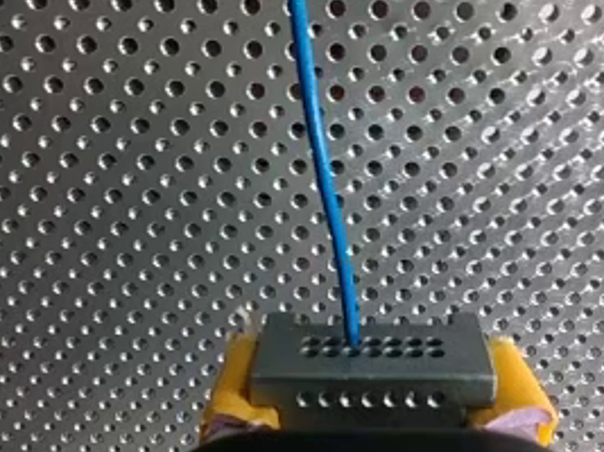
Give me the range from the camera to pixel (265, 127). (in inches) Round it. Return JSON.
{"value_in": 14}

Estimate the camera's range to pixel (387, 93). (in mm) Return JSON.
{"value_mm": 343}

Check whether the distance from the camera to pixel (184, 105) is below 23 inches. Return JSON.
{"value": true}

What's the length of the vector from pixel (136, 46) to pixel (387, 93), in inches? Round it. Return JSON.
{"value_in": 5}

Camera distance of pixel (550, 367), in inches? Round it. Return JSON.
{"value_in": 16}

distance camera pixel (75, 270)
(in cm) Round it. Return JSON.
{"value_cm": 41}

